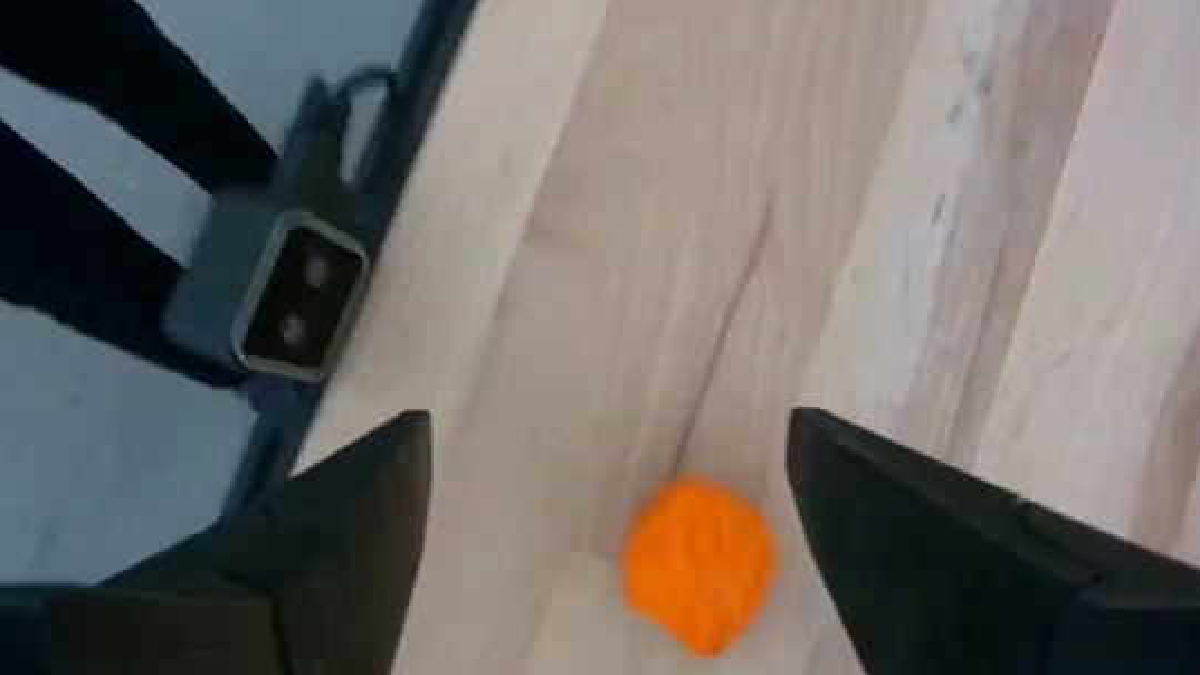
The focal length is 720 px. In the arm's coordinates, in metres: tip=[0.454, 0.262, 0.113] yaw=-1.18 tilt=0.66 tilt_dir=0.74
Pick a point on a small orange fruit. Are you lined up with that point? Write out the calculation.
Small orange fruit: pixel (702, 564)
Where the gripper would land if lowered vertically: (666, 465)
Error right in the picture: about 0.009 m
Error up in the picture: about -0.024 m
Picture right, in the arm's axes = (cos(yaw), sin(yaw)) = (cos(-1.18), sin(-1.18)) = (0.381, -0.925)
Picture up, in the arm's axes = (-sin(yaw), cos(yaw)) = (0.925, 0.381)
Move = error right * picture right + error up * picture up = 0.009 * (0.381, -0.925) + (-0.024) * (0.925, 0.381) = (-0.019, -0.017) m
New position = tip + move = (0.454, 0.262) + (-0.019, -0.017) = (0.435, 0.245) m
Length of the move = sqrt((-0.019)^2 + (-0.017)^2) = 0.025 m
Lined up (within 0.02 m)? 0.025 >= 0.02, so no
